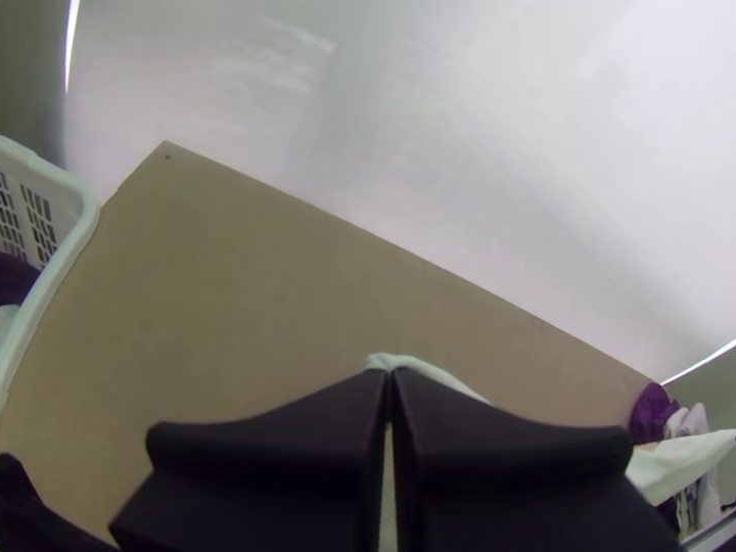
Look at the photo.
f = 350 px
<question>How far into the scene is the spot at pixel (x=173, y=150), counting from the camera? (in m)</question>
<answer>about 0.372 m</answer>
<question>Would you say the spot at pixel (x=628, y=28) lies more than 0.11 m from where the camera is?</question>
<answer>yep</answer>
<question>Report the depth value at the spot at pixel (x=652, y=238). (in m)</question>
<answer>about 0.499 m</answer>
